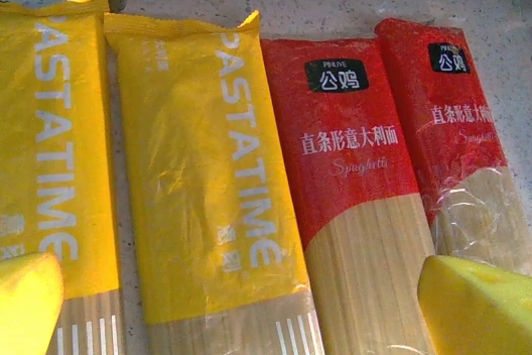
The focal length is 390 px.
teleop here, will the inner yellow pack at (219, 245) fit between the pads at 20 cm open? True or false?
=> True
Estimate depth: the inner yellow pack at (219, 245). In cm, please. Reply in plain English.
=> From where the picture was taken, the inner yellow pack at (219, 245) is about 18.8 cm away.
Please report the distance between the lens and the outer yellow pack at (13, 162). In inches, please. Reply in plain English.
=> Relative to the camera, the outer yellow pack at (13, 162) sits at a depth of 6.7 in.
